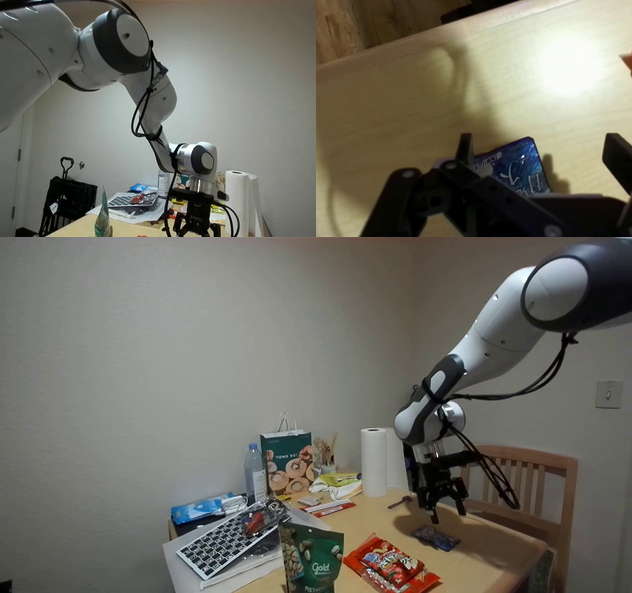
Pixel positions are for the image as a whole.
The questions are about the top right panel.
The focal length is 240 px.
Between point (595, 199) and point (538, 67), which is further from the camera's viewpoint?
point (538, 67)

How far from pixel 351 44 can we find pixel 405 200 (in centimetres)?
122.9

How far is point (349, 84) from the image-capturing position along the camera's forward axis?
0.287m

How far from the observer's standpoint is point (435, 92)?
0.273 meters

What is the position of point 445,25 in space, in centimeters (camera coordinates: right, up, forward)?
(-3.2, 10.6, 27.8)

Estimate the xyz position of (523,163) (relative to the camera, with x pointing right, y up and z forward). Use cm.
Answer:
(5.2, -4.7, 25.1)

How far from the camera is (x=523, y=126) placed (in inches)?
10.16

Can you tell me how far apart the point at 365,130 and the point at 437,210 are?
194mm

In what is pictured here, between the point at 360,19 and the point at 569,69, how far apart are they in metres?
1.148

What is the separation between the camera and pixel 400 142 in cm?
27.5

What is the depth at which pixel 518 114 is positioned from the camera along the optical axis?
0.259m

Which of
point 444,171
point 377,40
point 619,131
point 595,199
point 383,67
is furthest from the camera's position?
point 377,40

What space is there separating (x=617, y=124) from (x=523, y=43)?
0.439ft

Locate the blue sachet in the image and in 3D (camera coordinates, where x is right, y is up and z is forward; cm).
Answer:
(513,166), at (4.2, -5.0, 25.1)

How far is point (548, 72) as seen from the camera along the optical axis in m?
0.258

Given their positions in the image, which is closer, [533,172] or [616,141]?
[616,141]

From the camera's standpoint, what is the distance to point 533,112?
25.7 centimetres

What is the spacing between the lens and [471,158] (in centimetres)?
13.4
